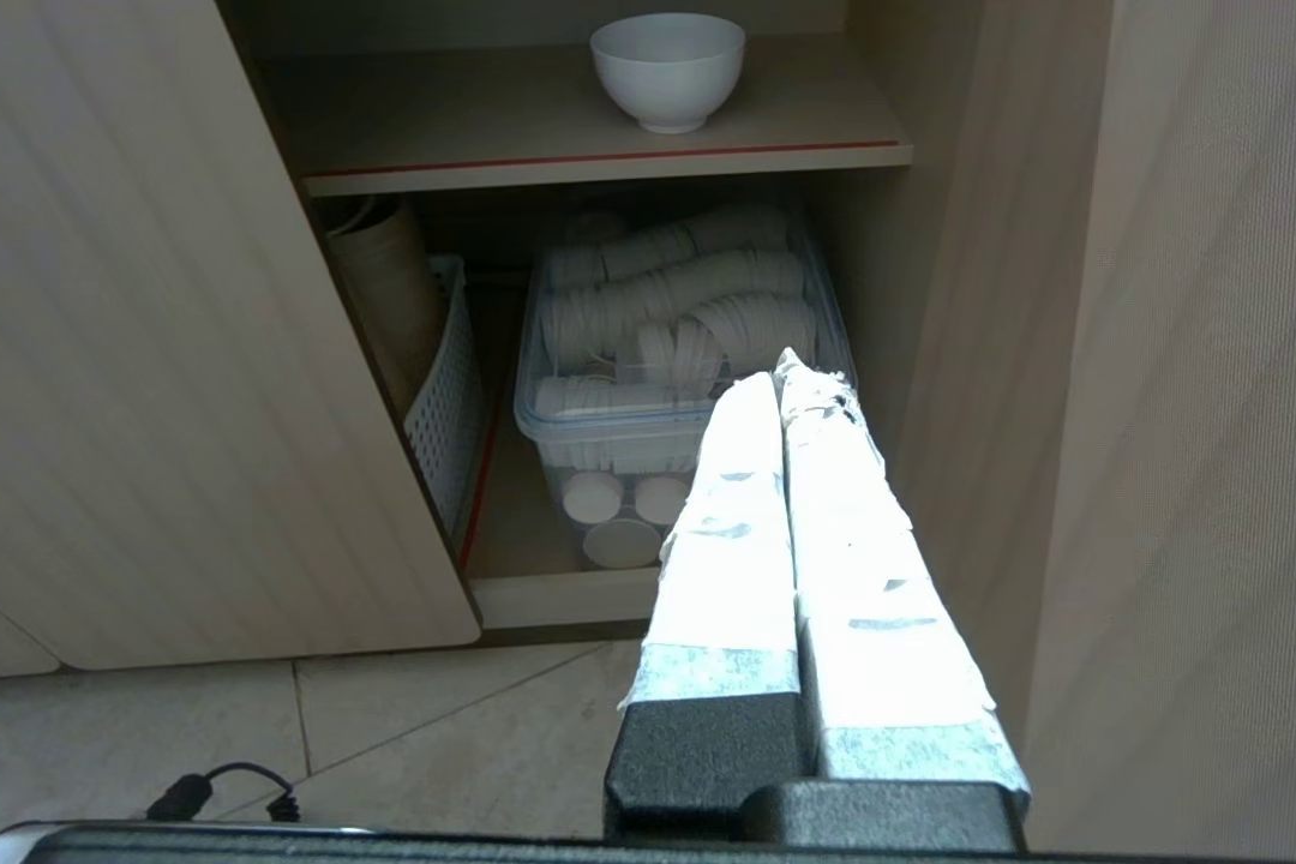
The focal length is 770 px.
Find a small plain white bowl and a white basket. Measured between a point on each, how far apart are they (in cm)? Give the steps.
Small plain white bowl: at (651, 40), depth ~ 62.1 cm
White basket: at (443, 424), depth ~ 78.9 cm
Difference in the image plane ~ 38.4 cm
Depth difference = 78.9 - 62.1 = 16.8 cm
Total distance = sqrt(difference in the image plane**2 + depth difference**2) = sqrt(38.4**2 + 16.8**2) = 41.9 cm
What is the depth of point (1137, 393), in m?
0.33
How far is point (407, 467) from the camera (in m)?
0.60
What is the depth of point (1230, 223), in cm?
27.0
